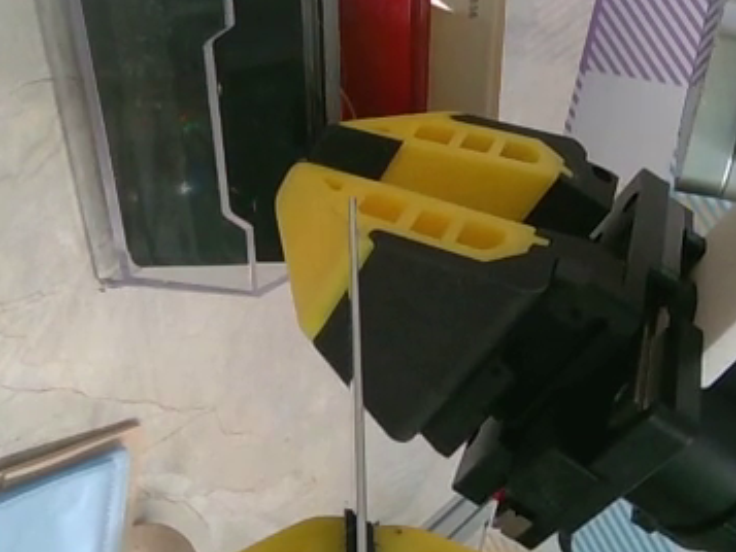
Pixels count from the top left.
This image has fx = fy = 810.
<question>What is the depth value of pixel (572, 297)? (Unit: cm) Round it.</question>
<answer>17 cm.</answer>
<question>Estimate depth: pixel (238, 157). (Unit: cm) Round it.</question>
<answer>21 cm.</answer>
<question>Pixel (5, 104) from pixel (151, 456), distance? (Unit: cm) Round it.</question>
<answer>14 cm.</answer>
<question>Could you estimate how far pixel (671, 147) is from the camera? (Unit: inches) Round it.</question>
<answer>27 in.</answer>
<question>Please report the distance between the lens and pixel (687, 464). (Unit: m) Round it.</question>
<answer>0.19 m.</answer>
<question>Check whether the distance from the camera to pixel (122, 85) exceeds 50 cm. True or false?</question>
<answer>False.</answer>
